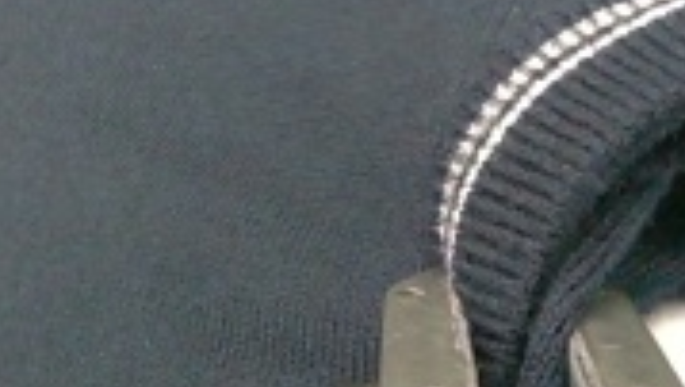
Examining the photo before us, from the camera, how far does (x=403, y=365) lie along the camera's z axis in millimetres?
78

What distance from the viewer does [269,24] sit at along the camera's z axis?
15.9 centimetres

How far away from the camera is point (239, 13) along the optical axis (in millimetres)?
165

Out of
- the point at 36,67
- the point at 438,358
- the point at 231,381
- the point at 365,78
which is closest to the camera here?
the point at 438,358

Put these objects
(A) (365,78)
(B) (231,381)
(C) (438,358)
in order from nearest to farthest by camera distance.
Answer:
(C) (438,358) → (B) (231,381) → (A) (365,78)

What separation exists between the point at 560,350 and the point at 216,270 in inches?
2.16

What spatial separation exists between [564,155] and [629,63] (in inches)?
0.47

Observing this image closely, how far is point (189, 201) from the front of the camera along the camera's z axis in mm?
133

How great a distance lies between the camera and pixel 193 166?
5.46 inches

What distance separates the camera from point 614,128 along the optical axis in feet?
0.28

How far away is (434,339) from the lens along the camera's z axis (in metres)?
0.08

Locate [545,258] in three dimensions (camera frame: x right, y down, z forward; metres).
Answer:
(0.021, 0.007, 0.084)

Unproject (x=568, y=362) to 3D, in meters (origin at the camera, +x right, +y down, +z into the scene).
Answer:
(0.023, 0.017, 0.082)

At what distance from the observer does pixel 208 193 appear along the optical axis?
0.13m

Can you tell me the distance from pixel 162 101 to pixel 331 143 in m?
0.04

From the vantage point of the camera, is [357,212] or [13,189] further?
[13,189]

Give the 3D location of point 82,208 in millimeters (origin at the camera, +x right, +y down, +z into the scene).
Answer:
(-42, 3, 143)

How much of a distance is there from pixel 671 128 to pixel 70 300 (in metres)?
0.09

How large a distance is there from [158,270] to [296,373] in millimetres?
33

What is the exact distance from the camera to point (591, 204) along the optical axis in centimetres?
8.6

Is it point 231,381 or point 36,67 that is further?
point 36,67

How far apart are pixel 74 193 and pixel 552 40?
0.09 meters

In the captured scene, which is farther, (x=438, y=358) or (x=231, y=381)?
(x=231, y=381)
